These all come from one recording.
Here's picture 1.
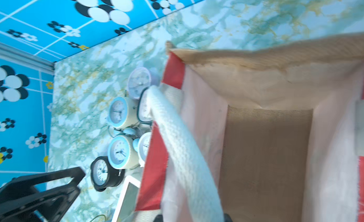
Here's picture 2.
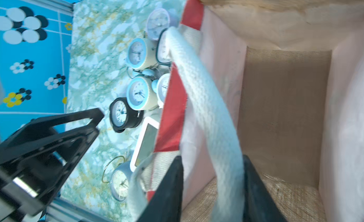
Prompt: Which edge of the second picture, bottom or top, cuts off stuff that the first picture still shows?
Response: top

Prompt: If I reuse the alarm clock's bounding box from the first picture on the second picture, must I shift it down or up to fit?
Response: up

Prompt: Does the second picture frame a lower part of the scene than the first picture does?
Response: yes

